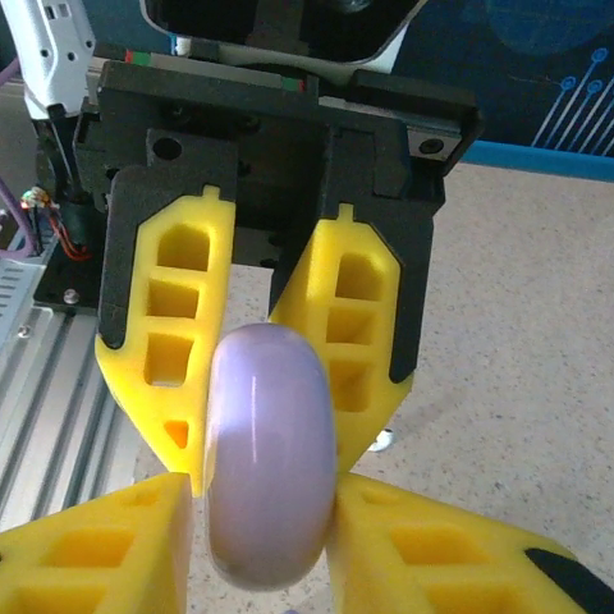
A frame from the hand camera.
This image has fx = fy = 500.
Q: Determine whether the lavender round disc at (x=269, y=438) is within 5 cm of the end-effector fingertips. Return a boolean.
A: True
